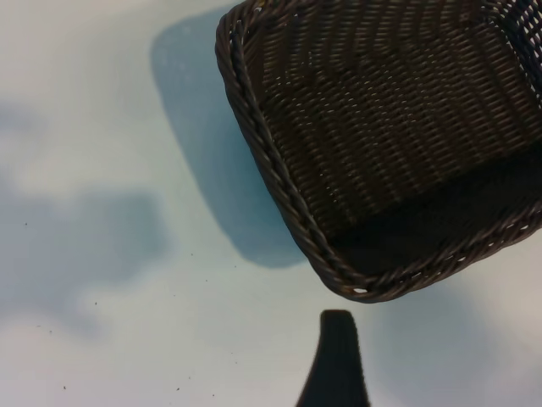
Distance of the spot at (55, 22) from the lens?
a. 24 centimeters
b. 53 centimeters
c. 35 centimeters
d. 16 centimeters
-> c
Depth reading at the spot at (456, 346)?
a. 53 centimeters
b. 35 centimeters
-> b
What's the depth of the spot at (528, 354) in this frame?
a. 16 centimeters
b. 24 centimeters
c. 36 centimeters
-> c
